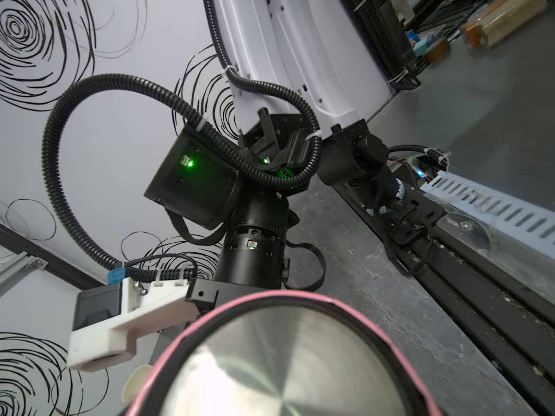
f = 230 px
[request] Tell me which of point <515, 270> and point <441, 147> is more distant from the lens. Tell me briefly.
[reply] Looks like point <441, 147>.
[request] For this image, determine the depth of point <242, 261>. Use centimetres. A rough figure will do. Tell me briefly.
[reply] It's 18 cm away.
[request] What's the depth of point <57, 122> in this frame? Use centimetres. A rough figure will do. Tell me briefly.
[reply] Approximately 19 cm.
[request] How far is point <515, 270> to point <307, 129>? Use centimetres. A rough figure will do. Tell me briefly.
[reply] Roughly 23 cm in a straight line.
[request] Compute the norm of the vector from point <108, 185> to point <125, 320>. Use centimetres. A rough figure will do. Tell me briefly.
[reply] About 61 cm.
